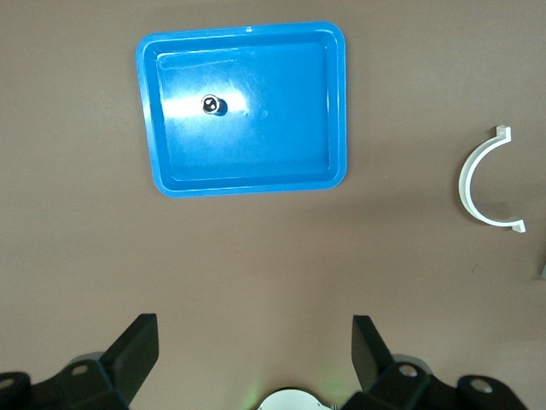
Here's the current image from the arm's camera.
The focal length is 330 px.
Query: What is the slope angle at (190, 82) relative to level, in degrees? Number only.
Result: 0
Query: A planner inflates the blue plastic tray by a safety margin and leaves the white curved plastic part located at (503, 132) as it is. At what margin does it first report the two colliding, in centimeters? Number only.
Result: 20.8
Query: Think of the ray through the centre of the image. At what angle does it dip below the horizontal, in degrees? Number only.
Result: 76
